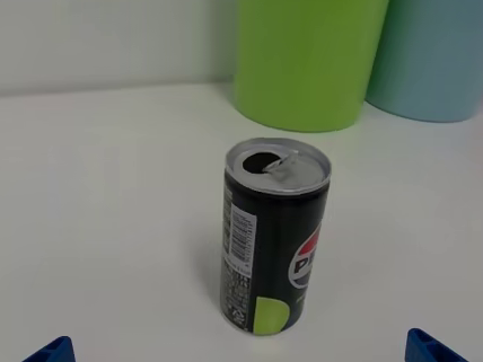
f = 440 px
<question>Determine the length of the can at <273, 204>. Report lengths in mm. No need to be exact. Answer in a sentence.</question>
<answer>The span of the can at <273, 204> along its longest direction is 111 mm.</answer>
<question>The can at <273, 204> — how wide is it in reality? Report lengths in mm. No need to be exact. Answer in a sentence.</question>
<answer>The real-world width of the can at <273, 204> is close to 48 mm.</answer>
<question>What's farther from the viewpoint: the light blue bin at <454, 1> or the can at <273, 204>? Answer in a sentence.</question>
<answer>Of the light blue bin at <454, 1> and the can at <273, 204>, the one farther from the camera is the light blue bin.</answer>
